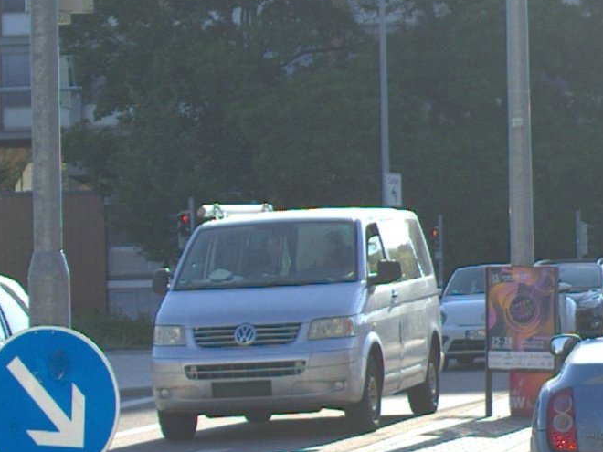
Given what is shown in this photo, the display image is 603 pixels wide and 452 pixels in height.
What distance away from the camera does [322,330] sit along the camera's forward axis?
26420mm

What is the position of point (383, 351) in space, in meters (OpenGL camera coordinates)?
(0.69, -1.05, -26.45)

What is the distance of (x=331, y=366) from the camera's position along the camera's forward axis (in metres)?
26.3

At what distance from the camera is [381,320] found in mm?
26564

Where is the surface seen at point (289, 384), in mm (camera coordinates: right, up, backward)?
(-105, -1338, -26453)

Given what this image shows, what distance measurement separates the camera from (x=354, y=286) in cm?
2688

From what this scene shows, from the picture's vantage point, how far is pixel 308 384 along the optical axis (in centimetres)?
2616

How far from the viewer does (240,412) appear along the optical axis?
26958mm

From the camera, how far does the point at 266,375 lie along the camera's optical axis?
26460 mm

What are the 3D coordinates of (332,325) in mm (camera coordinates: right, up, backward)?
(254, -833, -26348)

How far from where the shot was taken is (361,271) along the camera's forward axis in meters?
27.1

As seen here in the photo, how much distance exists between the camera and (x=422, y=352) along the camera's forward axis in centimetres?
2770
